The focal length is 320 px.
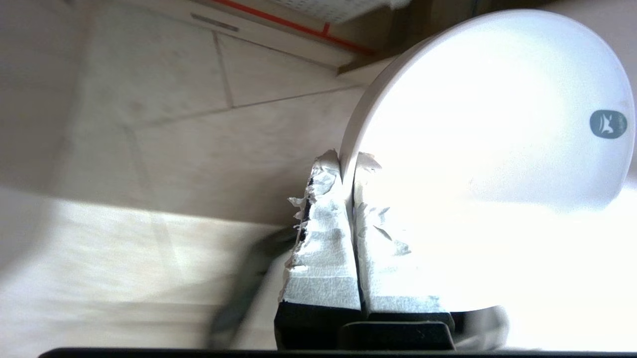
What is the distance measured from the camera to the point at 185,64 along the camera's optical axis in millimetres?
570

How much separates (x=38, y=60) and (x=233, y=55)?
296 mm

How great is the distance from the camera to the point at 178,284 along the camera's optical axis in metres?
0.643

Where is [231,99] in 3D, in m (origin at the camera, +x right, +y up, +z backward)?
(-0.165, 0.160, -0.606)

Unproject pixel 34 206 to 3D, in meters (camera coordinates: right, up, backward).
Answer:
(-0.405, -0.031, -0.452)

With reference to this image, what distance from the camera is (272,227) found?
2.234ft

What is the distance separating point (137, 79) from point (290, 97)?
27.2 cm

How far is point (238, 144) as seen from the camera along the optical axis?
627 mm

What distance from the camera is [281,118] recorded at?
642 millimetres

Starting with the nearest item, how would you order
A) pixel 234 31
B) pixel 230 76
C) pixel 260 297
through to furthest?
pixel 260 297
pixel 234 31
pixel 230 76

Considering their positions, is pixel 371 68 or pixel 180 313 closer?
pixel 371 68

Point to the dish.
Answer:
(487,114)

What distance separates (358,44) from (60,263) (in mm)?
671

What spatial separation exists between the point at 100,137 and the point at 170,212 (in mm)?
176

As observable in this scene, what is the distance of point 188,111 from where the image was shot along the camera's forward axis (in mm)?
587

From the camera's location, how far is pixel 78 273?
58.3 cm

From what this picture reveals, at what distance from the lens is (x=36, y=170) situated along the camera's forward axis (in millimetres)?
431

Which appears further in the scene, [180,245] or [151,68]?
[180,245]
